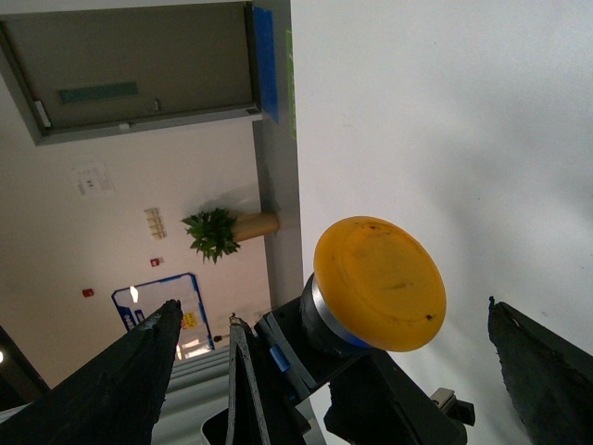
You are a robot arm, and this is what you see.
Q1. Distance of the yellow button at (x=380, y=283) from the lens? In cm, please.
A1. 8.8 cm

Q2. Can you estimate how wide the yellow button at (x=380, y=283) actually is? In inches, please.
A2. 1.4 in

